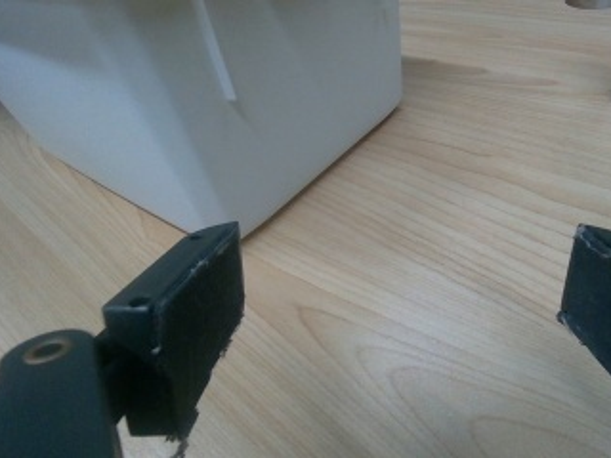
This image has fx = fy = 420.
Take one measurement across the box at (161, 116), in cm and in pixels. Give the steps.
Actual size ≈ 23.0 cm
Edges: (14, 116), (384, 116)
Size in the image = 384 - 14 = 370 px
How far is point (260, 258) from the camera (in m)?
0.190
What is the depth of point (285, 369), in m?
0.148
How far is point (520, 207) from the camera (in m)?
0.192
